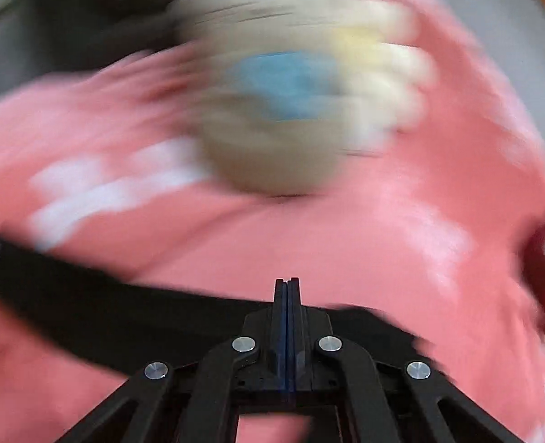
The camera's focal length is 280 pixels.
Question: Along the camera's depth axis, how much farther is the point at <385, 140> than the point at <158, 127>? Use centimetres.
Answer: 37.4 cm

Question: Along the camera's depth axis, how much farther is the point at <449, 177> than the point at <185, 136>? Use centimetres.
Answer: 34.3 cm

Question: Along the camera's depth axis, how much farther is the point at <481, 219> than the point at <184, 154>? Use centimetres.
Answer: 35.0 cm

